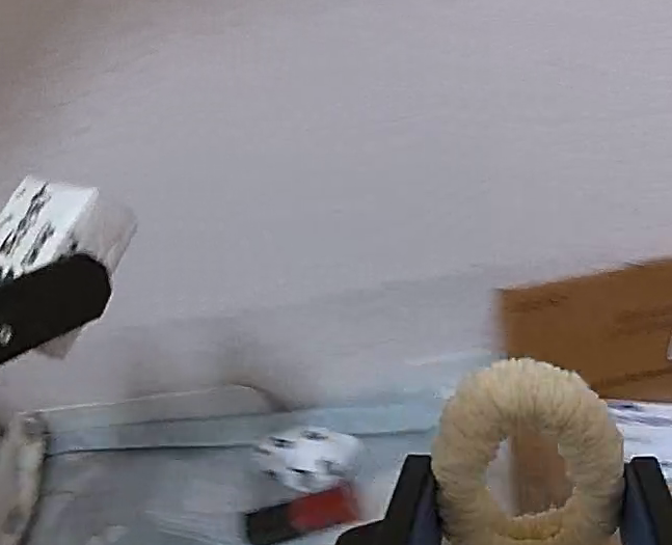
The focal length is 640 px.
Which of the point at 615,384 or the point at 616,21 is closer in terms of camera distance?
the point at 616,21

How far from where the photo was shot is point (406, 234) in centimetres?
34.7

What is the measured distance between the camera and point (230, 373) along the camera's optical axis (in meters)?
0.457

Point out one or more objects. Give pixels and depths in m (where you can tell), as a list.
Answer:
- open cardboard box [629,333]: 0.350 m
- cream fuzzy ring [528,481]

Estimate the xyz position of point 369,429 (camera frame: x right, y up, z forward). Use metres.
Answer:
(0.020, -0.106, 0.427)

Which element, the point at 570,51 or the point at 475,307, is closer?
the point at 570,51

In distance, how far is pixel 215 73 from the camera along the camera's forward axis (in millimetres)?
319

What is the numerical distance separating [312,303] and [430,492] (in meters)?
0.297

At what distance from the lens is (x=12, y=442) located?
20.46 inches

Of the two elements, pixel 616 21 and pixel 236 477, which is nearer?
pixel 616 21

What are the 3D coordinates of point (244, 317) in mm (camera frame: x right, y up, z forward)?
(-61, -29, 423)

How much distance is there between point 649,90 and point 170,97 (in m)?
0.247

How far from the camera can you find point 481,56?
0.900ft

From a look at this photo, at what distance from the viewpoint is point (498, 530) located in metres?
0.110

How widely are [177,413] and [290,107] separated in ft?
0.912

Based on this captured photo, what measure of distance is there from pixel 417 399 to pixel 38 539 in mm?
346

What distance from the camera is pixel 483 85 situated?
282mm

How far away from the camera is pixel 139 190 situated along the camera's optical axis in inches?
14.79
